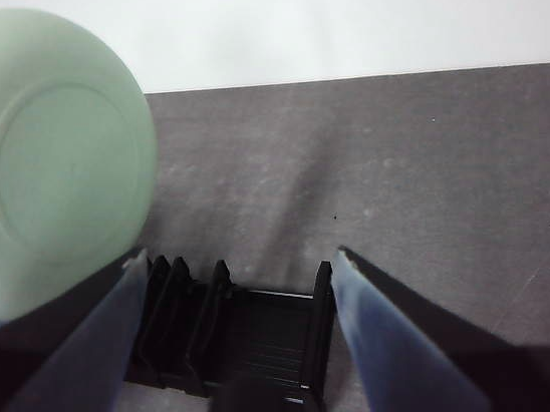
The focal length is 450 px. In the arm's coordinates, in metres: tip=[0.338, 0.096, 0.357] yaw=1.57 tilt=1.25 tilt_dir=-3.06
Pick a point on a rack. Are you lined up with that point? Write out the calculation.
Rack: at (264, 333)
Spot straight below the gripper: below the picture
Gap right in the picture ≈ -0.051 m
Gap up in the picture ≈ 0.165 m
Picture right, in the arm's axes = (cos(yaw), sin(yaw)) = (cos(1.57), sin(1.57)) = (0.001, 1.000)
Picture up, in the arm's axes = (-sin(yaw), cos(yaw)) = (-1.000, 0.001)
Move = gap right · picture right + gap up · picture up = -0.051 · (0.001, 1.000) + 0.165 · (-1.000, 0.001) = (-0.165, -0.051) m
Goal = tip + move = (0.338, 0.096) + (-0.165, -0.051) = (0.173, 0.045) m
Length of the move = √((-0.165)² + (-0.051)²) = 0.173 m
Lined up (within 0.02 m)? 0.173 ≥ 0.02, so no
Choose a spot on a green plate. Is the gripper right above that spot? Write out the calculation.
Green plate: at (34, 161)
Spot straight below the gripper: below the picture
Gap right in the picture ≈ -0.125 m
Gap up in the picture ≈ 0.110 m
Picture right, in the arm's axes = (cos(yaw), sin(yaw)) = (cos(1.57), sin(1.57)) = (0.001, 1.000)
Picture up, in the arm's axes = (-sin(yaw), cos(yaw)) = (-1.000, 0.001)
Move = gap right · picture right + gap up · picture up = -0.125 · (0.001, 1.000) + 0.110 · (-1.000, 0.001) = (-0.110, -0.125) m
Goal = tip + move = (0.338, 0.096) + (-0.110, -0.125) = (0.228, -0.029) m
Length of the move = √((-0.110)² + (-0.125)²) = 0.167 m
Lined up (within 0.02 m)? 0.167 ≥ 0.02, so no
